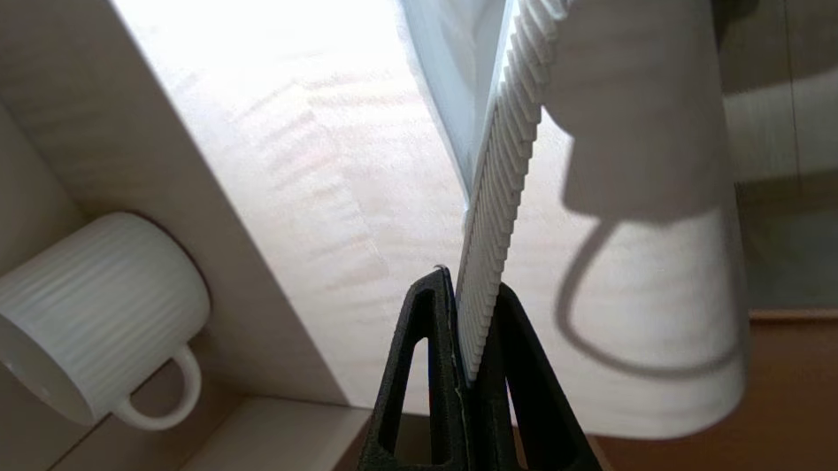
> Tell me if the white ribbed mug at [95, 312] would slide into a 5.7 cm opening without touching the sides. Answer yes or no.
No.
> What's the camera depth reading for the white ribbed mug at [95, 312] in cm?
Approximately 30.0 cm.
